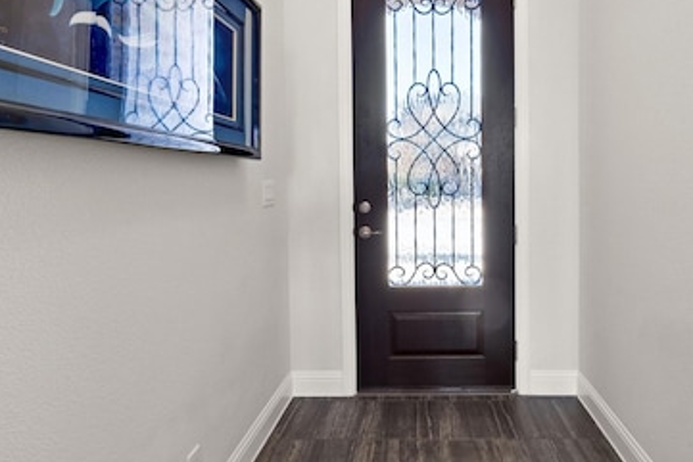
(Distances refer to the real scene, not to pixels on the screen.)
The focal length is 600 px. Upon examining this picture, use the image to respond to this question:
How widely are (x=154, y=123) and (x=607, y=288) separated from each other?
6.30 ft

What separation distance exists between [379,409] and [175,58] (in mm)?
1961

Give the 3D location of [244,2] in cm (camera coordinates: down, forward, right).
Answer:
(-81, 213, -36)

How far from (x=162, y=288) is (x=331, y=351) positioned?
1633 millimetres

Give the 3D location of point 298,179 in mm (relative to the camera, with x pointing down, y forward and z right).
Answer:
(-269, 3065, -228)

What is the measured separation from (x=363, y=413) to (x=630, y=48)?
77.8 inches

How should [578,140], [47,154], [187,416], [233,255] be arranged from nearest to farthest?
1. [47,154]
2. [187,416]
3. [233,255]
4. [578,140]

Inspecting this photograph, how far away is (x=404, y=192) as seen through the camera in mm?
3030

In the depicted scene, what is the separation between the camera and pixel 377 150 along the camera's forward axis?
3.01 metres

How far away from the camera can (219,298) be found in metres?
2.09

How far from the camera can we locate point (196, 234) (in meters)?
1.86

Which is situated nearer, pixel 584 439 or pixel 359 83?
pixel 584 439

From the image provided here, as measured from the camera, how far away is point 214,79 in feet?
6.08

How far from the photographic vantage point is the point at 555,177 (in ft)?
9.50

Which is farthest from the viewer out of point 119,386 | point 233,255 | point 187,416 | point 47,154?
point 233,255

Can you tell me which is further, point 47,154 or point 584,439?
point 584,439

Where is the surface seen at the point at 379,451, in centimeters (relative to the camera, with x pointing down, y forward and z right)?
(87, 251, 14)

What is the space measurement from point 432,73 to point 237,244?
1.35m

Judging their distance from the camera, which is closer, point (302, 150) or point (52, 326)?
point (52, 326)

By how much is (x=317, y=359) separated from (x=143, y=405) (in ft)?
5.44

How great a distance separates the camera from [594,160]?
259 centimetres

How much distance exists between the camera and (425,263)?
10.1ft

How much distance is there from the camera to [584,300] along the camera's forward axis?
9.34 feet
